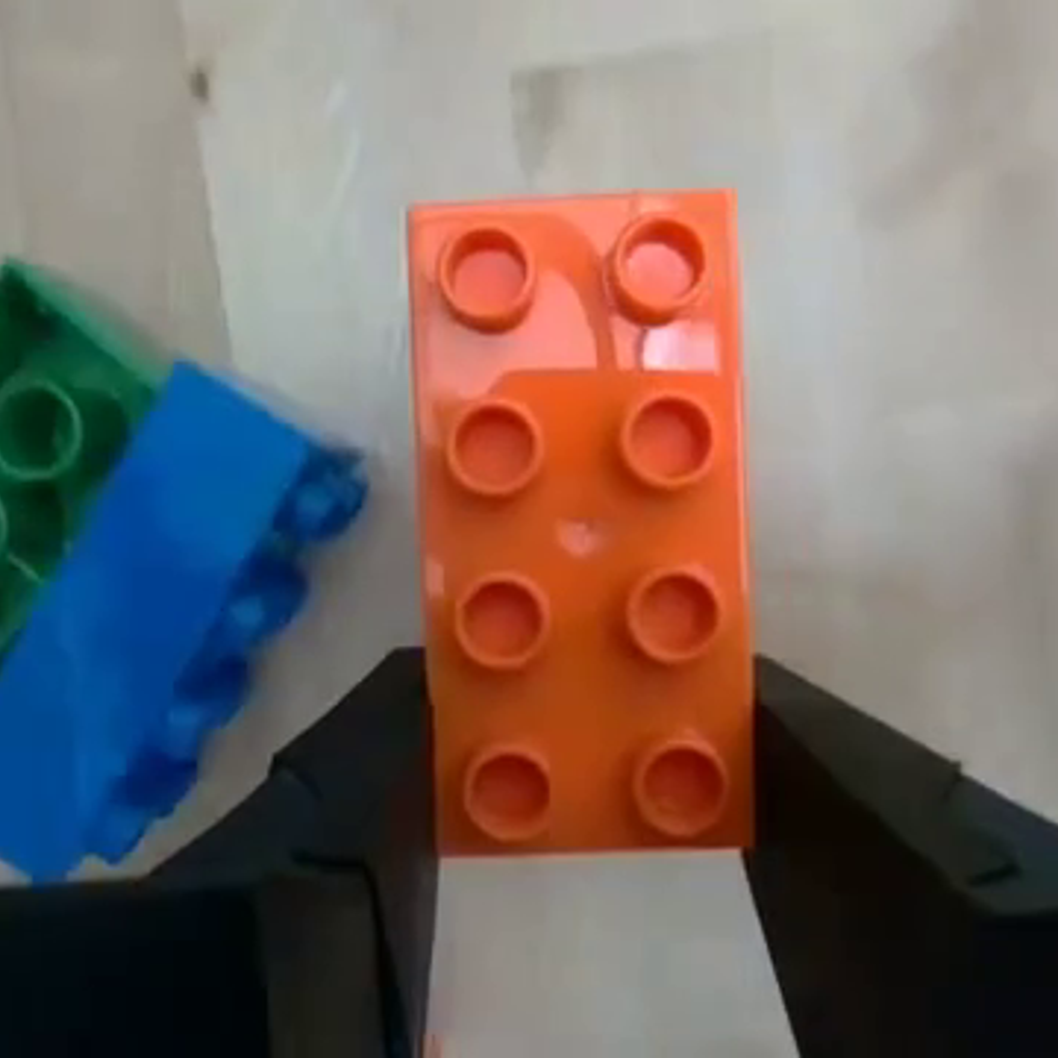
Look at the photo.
### open gripper how much for the blue block seen at column 180, row 586?
2.7 centimeters.

### I'm curious how wide the orange two-by-four block seen at column 577, row 365 is.
3.1 centimeters.

### Longest side of the blue block seen at column 180, row 586 — how long?
6.0 centimeters.

